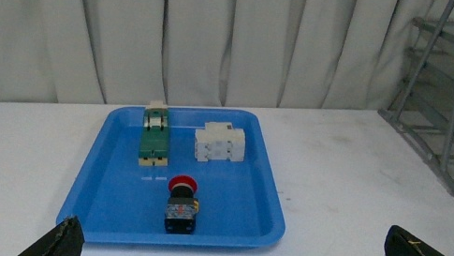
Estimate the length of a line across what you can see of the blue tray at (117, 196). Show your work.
Actual span: about 26.2 cm
Edge pixels: (79, 173), (273, 179)
Span in pixels = sqrt((273 - 79)^2 + (179 - 173)^2) = 194 px
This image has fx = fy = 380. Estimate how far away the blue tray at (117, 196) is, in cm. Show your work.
Depth = focal length * actual span / span in pixels = 380 * 26.2 / 194 = 51.3 cm
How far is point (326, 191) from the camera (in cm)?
53.3
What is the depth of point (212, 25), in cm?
63.1
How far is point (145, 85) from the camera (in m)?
0.71
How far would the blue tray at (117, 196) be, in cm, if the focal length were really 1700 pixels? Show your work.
Depth = focal length * actual span / span in pixels = 1700 * 26.2 / 194 = 229.6 cm
